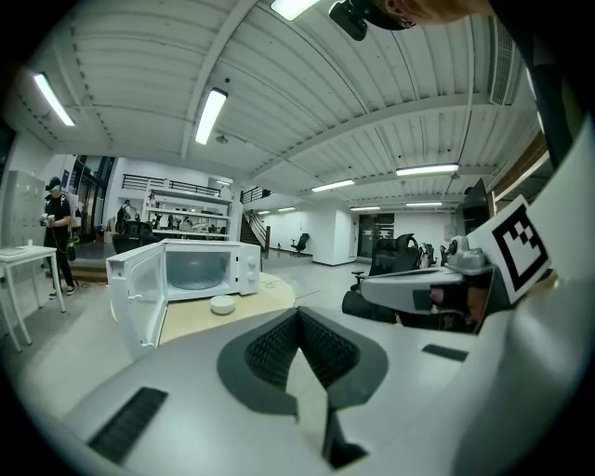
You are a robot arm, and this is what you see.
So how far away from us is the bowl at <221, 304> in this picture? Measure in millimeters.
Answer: 463 mm
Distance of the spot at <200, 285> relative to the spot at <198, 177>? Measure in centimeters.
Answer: 818.3 cm
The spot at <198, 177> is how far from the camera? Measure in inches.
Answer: 246.3 in
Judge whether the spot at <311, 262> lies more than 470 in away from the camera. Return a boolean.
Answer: False
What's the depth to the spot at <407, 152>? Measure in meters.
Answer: 2.116 m
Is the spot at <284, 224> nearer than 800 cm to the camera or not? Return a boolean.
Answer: True
